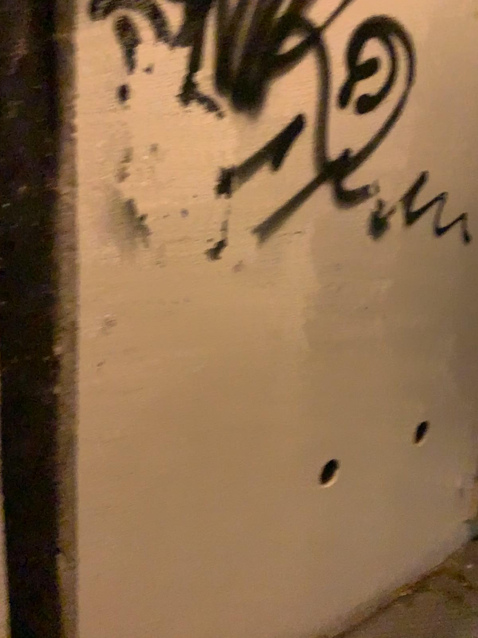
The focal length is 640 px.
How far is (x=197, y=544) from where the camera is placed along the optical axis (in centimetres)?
133

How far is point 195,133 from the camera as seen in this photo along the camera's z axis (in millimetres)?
1058

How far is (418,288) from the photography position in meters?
1.61

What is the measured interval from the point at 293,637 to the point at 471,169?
128 centimetres

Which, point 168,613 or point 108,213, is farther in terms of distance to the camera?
point 168,613

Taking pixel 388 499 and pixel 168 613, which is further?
pixel 388 499

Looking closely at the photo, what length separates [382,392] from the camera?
1630 millimetres

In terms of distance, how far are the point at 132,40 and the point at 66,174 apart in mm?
223

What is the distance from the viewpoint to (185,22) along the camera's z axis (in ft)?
3.31

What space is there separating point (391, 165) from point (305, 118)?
30 cm

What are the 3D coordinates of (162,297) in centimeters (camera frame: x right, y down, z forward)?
(-13, -4, 110)

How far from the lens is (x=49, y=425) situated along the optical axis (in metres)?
1.05

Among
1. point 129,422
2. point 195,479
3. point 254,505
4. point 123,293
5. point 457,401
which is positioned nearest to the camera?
point 123,293

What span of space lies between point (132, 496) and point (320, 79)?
85 cm

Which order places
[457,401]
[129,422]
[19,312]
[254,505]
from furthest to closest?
[457,401] > [254,505] > [129,422] > [19,312]

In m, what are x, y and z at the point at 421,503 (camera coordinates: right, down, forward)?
(0.55, 0.55, 1.93)

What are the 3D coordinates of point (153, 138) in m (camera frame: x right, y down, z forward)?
(-0.14, -0.29, 1.01)

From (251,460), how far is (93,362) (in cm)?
47

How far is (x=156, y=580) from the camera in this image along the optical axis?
4.17 feet

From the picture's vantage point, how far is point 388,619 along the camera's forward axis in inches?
72.4

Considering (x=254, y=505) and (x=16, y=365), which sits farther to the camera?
(x=254, y=505)

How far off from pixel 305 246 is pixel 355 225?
0.52ft

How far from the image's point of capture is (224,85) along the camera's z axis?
3.47ft
